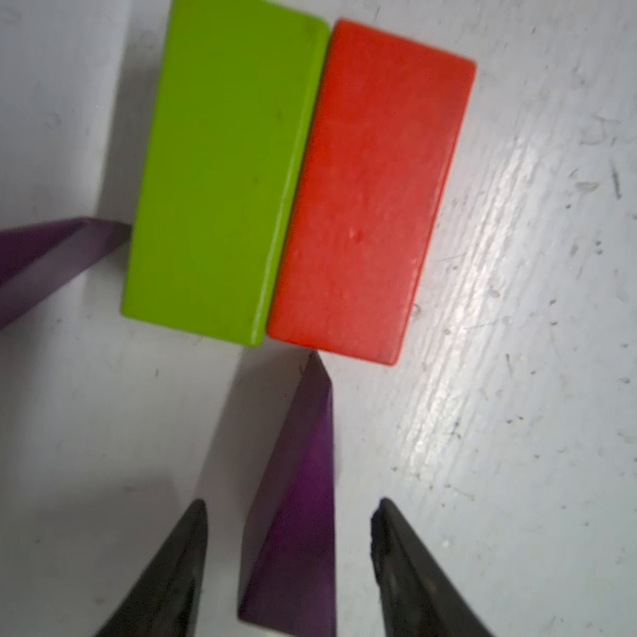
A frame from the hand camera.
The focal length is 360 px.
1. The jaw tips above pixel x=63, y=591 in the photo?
yes
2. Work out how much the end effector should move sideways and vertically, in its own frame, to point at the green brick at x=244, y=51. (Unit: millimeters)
left 9 millimeters and up 98 millimeters
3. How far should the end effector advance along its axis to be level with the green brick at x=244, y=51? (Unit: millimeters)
18 millimeters
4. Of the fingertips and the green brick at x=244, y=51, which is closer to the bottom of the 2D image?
the fingertips
